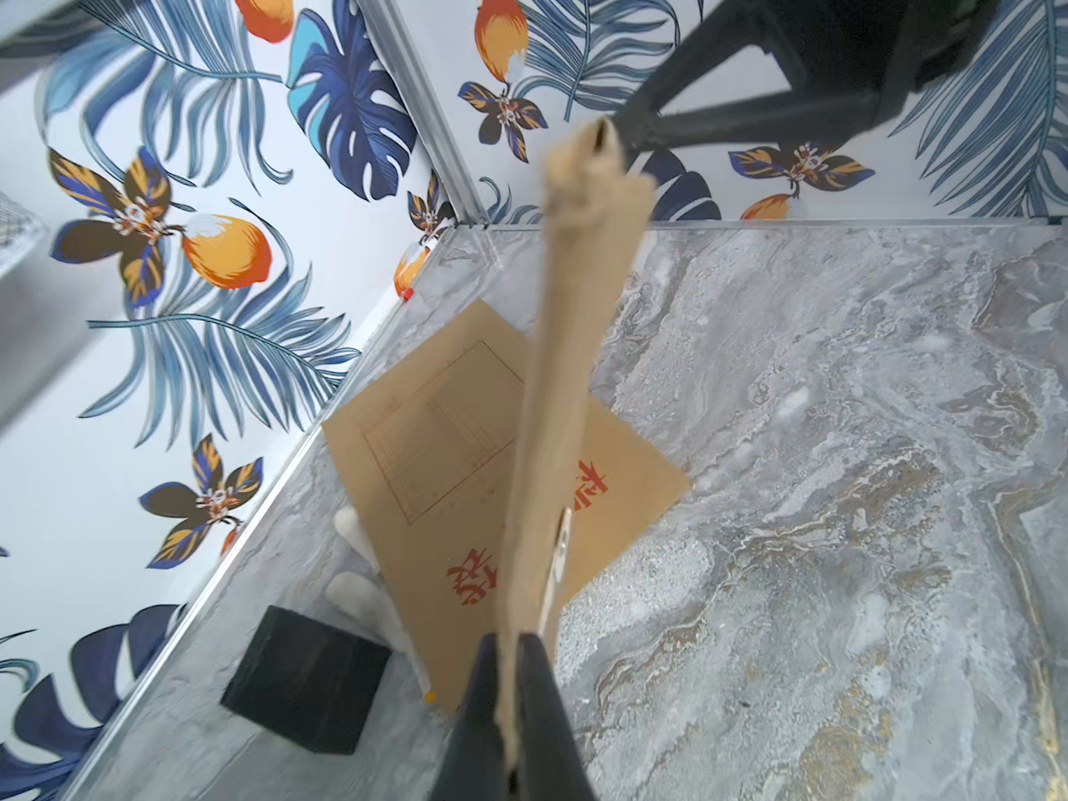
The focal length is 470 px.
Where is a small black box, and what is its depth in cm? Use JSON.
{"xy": [304, 683], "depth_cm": 32.8}
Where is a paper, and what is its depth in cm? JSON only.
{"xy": [421, 438], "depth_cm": 46.6}
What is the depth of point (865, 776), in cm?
24.5
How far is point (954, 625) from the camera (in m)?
0.267
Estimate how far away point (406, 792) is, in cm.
30.8
